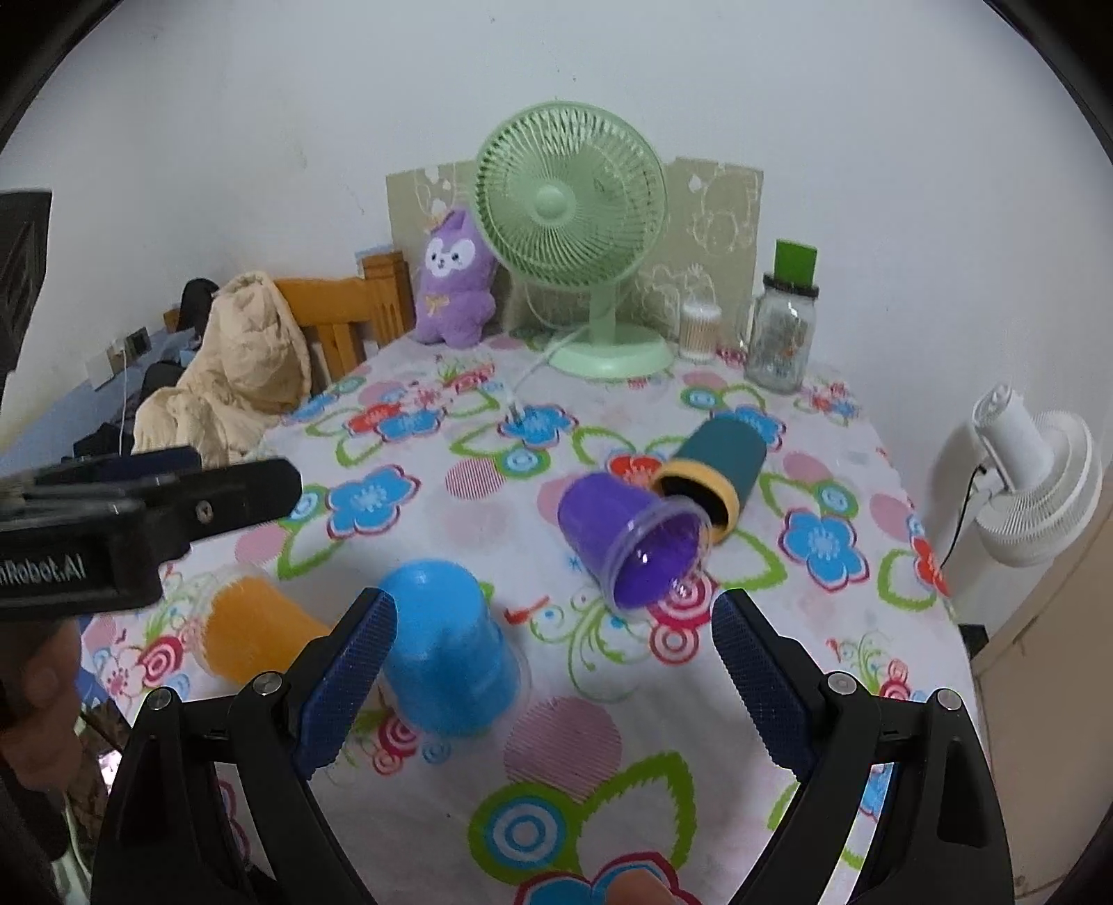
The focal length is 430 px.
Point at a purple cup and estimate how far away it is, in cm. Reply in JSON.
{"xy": [631, 523], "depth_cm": 21.3}
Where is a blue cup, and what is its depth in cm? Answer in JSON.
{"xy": [453, 674], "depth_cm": 15.9}
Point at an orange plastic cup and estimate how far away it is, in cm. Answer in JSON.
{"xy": [252, 630], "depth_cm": 16.9}
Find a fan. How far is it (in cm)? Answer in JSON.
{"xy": [570, 186], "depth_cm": 34.3}
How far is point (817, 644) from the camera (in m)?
0.216
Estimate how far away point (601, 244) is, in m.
0.383
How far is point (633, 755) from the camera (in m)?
0.179
